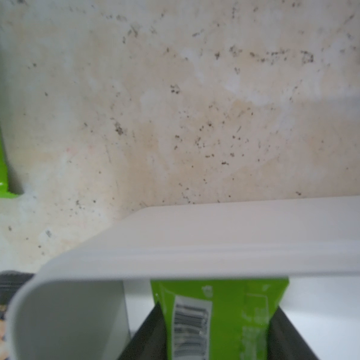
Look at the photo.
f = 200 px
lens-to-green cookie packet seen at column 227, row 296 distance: 0.07 meters
